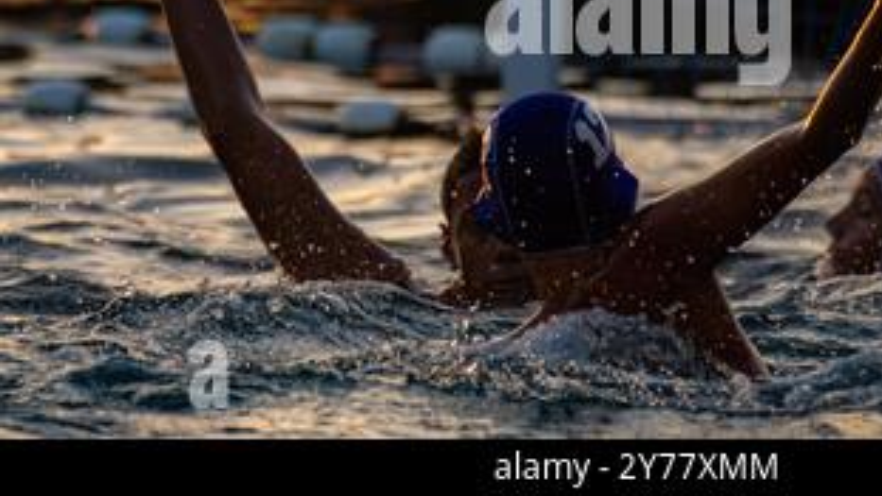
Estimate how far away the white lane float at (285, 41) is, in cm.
1105.5
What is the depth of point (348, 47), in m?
11.023
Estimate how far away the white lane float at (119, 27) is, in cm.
1131.2
